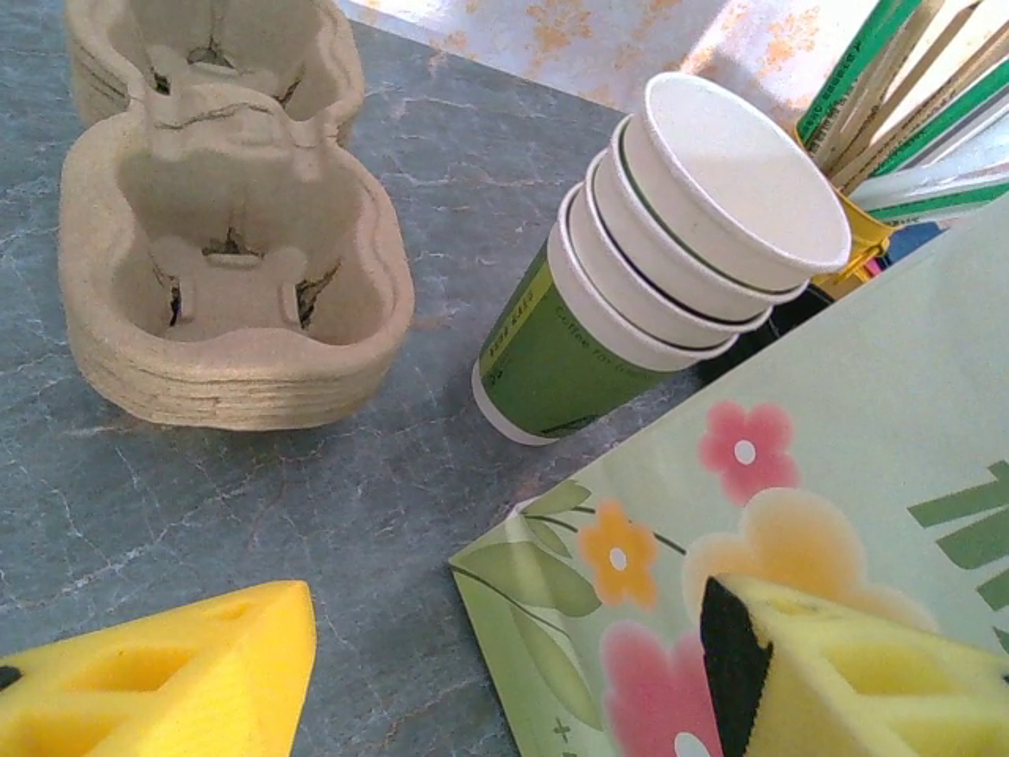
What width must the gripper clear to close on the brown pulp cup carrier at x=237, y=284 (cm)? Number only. 10.4
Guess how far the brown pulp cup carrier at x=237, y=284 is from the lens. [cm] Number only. 23.6
